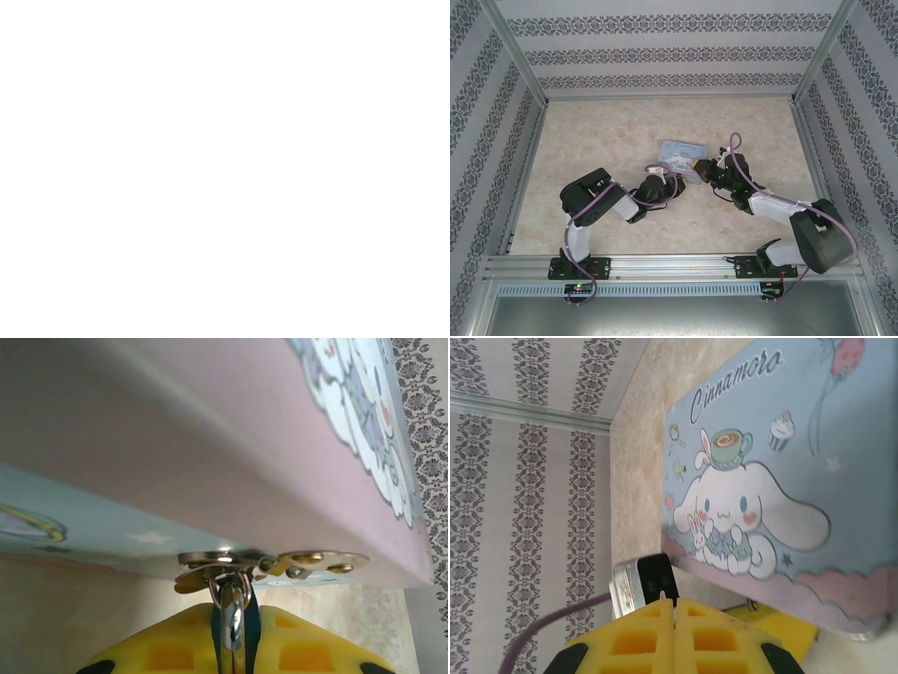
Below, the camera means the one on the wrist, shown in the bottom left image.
Can you tell how far the point at (x=247, y=624) is from the camera in mm? Leave out the unit.
Answer:
76
I want to know how far the point at (x=261, y=638) is from the padlock seen at (x=233, y=637). I need it in mm. Leave out the unit.
Answer:
8
depth check: the point at (x=105, y=631) beyond the padlock seen at (x=233, y=637)?
Answer:
yes
Say whether the point at (x=261, y=638) is located less than 39 mm from the camera that shot this.
Answer:
no
Would you say the point at (x=209, y=614) lies more than 200 mm from where the camera is?
Answer:
no
Camera-wise, the point at (x=402, y=611) or the point at (x=36, y=585), which is closer?
Answer:
point at (x=36, y=585)
Distance of the point at (x=72, y=668) from the lens in mm? Leave out the unit.
Answer:
83
What is the true 3D distance from the point at (x=105, y=631) to the point at (x=72, y=668) in mm? Leave out the unit.
Answer:
12
